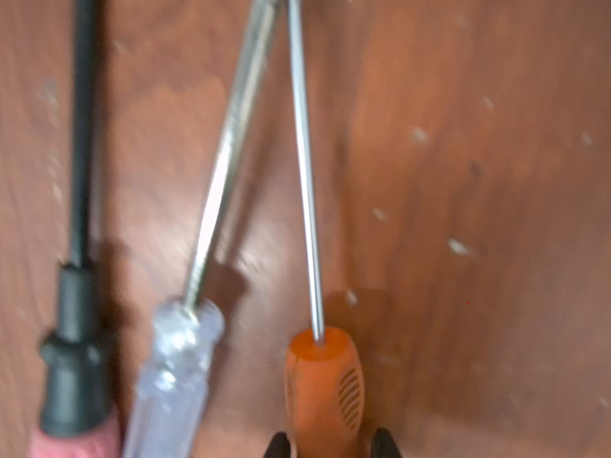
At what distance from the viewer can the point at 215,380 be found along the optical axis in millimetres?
100

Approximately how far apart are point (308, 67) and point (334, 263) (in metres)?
0.040

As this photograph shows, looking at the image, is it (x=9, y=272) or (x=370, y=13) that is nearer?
(x=370, y=13)

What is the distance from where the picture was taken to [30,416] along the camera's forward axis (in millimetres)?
115

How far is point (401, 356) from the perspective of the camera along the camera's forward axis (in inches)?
3.50

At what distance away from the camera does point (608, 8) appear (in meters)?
0.064

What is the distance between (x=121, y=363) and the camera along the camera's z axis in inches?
4.07

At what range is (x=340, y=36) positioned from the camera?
0.240 feet

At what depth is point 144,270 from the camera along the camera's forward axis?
94 millimetres

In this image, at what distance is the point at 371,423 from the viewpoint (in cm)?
9.5

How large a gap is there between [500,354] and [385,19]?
0.252 ft

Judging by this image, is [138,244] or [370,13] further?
[138,244]

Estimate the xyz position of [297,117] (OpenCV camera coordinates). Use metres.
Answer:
(-0.001, -0.021, 0.075)

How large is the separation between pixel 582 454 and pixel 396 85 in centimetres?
10.4

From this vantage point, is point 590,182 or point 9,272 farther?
point 9,272

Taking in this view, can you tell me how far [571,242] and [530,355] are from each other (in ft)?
0.093

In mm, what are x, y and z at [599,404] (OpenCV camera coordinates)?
(77, 43, 84)

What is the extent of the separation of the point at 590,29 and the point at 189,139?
0.084 m

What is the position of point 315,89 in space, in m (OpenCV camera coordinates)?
(0.002, -0.027, 0.077)

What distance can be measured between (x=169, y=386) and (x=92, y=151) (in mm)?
55

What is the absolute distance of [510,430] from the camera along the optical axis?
0.293ft
